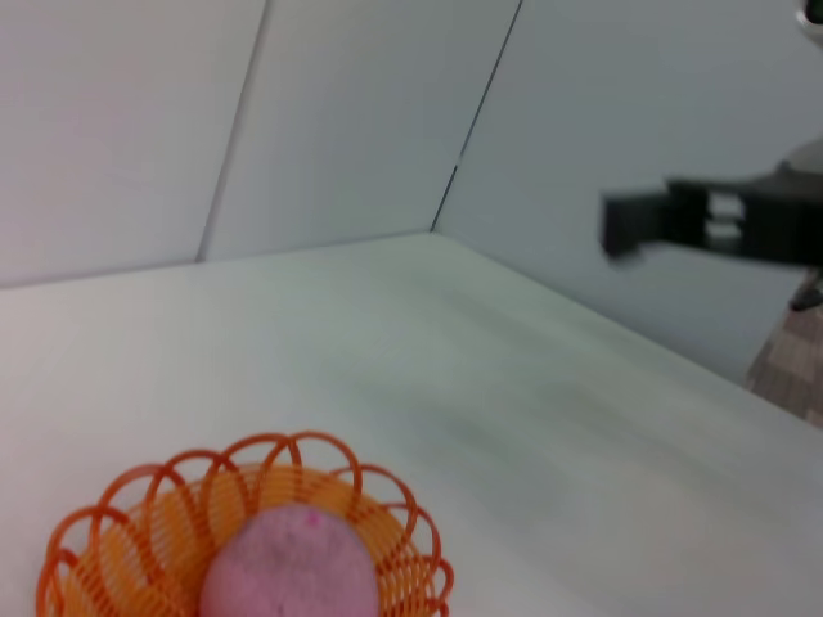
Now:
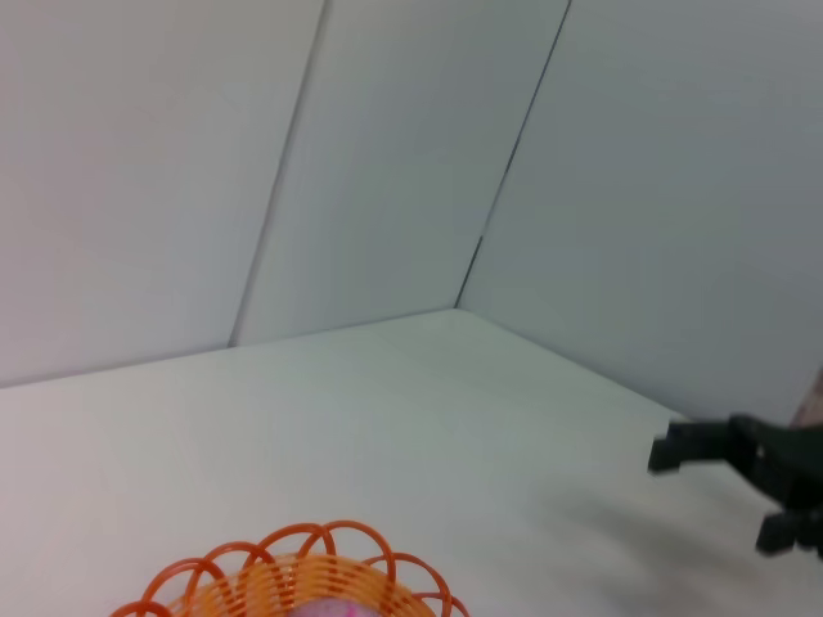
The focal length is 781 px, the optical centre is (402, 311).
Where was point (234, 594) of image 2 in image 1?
[196, 501]
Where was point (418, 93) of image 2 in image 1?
out of view
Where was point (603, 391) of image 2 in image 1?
[576, 317]
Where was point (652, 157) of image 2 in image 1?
[635, 78]
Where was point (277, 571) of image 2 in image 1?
[241, 480]
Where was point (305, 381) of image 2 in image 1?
[274, 298]
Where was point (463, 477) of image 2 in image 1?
[432, 395]
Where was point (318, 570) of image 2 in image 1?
[283, 479]
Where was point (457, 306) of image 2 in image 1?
[432, 230]
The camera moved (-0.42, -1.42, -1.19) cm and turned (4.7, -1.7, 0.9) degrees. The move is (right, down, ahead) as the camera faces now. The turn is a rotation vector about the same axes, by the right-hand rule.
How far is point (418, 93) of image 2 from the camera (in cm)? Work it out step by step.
In image 1: out of view, so can't triangulate
Depth ≈ 67.4 cm
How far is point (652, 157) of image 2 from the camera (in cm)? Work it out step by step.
In image 1: (635, 78)
Lens distortion: small
Without the rotation = (635, 78) rotated by (-4.7, 1.7, -0.9) degrees = (652, 141)
Parallax in y = 141 - 157 = -16 px
Pixels from centre = 141 - 311 = -170 px
Depth = (focal length * move down - pixels from centre * move ahead) / parallax = (781 * (-1.42) - (-170) * (-1.19)) / (-16) = (-1109.02 - 202.3) / (-16) = -1311.32 / (-16) = 82.0 cm
